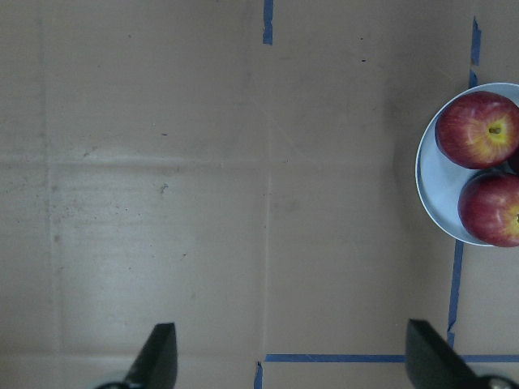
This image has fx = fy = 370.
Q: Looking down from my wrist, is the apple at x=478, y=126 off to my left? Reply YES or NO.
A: NO.
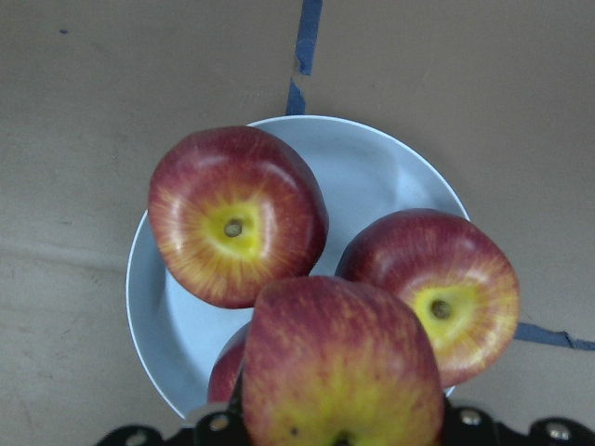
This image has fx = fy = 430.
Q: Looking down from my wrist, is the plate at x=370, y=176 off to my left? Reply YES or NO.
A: NO.
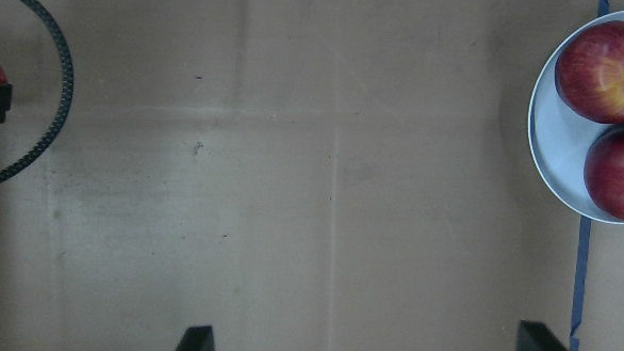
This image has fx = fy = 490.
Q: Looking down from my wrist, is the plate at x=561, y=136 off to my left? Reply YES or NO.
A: NO.
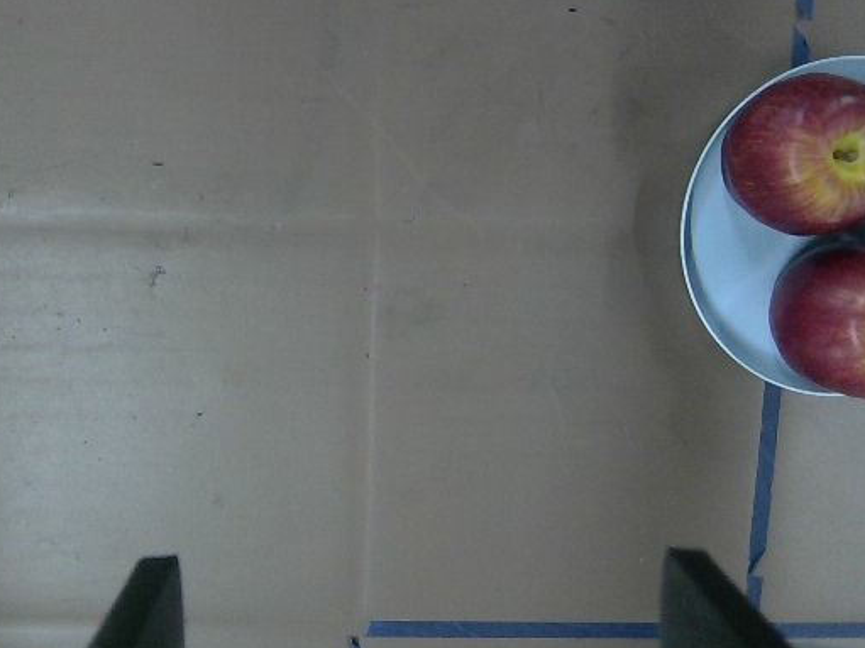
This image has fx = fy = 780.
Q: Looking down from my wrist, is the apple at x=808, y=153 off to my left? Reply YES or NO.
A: NO.
